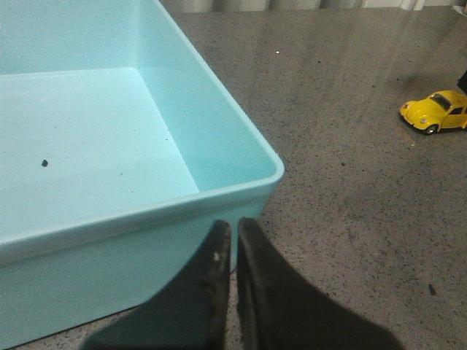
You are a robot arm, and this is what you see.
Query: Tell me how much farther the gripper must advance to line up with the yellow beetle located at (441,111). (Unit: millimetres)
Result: The yellow beetle located at (441,111): 323 millimetres.
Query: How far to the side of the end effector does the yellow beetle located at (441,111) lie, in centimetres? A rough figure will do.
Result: From here, 25 centimetres to the right.
